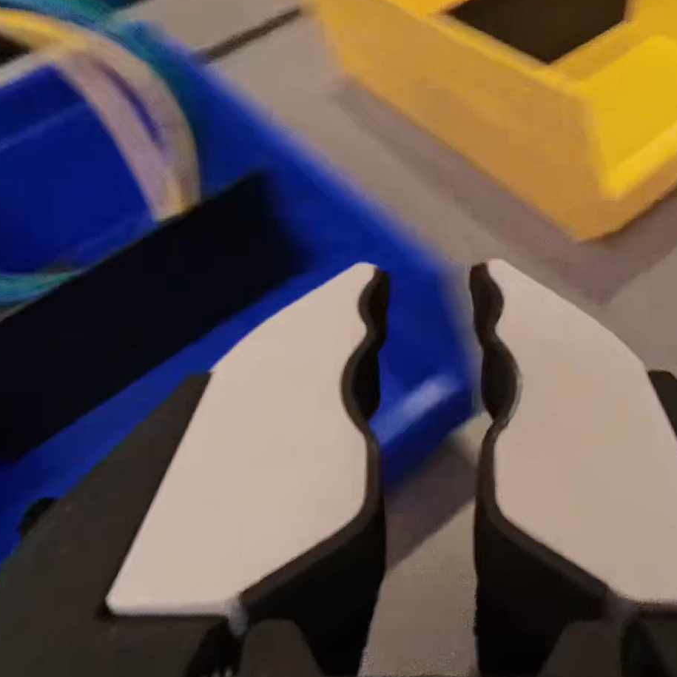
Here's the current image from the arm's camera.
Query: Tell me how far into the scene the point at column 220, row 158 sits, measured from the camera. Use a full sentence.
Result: Along the camera's viewing axis, the point at column 220, row 158 is 36 cm out.
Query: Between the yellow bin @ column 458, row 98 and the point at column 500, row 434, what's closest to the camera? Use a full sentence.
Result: Of the yellow bin @ column 458, row 98 and the point at column 500, row 434, the camera is closer to the point at column 500, row 434.
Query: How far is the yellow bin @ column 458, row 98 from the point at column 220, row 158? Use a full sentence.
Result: distance from the yellow bin @ column 458, row 98 to the point at column 220, row 158 is roughly 14 cm
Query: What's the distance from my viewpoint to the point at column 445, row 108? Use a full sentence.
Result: The point at column 445, row 108 is at a depth of 35 cm.
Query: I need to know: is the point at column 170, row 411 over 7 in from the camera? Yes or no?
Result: no
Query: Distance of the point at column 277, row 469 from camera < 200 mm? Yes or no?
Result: yes
